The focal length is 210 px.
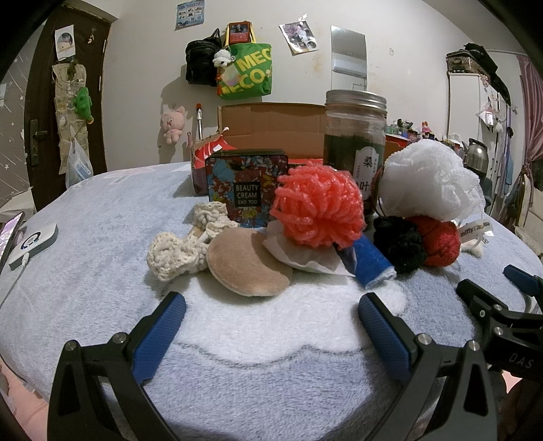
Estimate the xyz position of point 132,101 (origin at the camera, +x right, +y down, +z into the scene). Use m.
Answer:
(-1.020, -0.979, 1.029)

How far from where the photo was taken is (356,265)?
0.13 metres

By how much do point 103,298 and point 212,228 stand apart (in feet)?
0.31

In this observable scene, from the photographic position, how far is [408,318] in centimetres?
9.4

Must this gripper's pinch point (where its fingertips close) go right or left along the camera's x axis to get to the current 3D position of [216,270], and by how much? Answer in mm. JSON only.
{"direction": "left", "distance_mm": 30}

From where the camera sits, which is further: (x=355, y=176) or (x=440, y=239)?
(x=355, y=176)

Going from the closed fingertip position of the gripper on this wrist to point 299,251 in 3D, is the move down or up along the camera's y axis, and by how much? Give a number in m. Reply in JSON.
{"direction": "up", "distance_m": 0.025}

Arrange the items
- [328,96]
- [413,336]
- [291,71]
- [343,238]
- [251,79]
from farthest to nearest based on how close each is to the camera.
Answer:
[291,71]
[251,79]
[328,96]
[343,238]
[413,336]

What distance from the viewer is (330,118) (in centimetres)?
15.3

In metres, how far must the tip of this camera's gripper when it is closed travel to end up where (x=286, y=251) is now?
0.03

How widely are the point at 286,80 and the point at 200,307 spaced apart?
149.8cm

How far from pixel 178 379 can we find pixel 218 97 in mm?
1490

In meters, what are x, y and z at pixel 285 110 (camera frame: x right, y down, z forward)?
(0.031, -0.293, 0.424)

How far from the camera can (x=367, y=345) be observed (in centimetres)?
8.4

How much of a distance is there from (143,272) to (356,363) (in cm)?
14.3

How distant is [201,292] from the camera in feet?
0.38

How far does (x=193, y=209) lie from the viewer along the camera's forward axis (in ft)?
0.71

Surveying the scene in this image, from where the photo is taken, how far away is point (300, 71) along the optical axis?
1.09 m

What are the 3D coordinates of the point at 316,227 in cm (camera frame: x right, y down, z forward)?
(2.3, -0.4, 10.7)

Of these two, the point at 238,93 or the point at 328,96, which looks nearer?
the point at 328,96

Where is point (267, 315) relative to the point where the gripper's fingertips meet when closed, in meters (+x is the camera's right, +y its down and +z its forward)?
(-0.002, 0.007, -0.027)

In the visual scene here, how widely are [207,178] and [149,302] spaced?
0.11 meters

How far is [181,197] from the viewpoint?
0.25 metres

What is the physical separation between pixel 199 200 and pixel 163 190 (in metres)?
0.09

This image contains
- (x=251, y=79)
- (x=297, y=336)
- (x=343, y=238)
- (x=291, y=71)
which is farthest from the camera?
(x=291, y=71)

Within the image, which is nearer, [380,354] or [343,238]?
[380,354]

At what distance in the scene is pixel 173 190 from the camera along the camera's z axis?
275 mm
